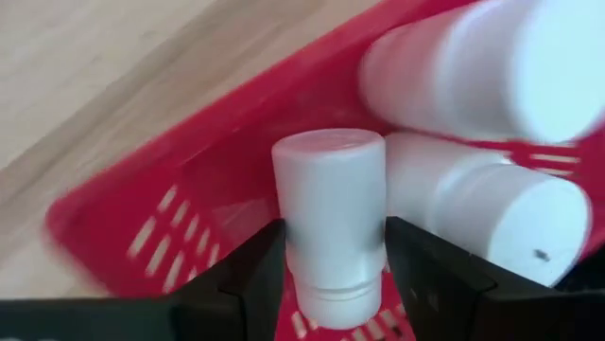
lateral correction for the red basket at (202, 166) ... left
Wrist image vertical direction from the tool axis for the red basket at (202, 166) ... up
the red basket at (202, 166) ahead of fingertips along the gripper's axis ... 2 centimetres
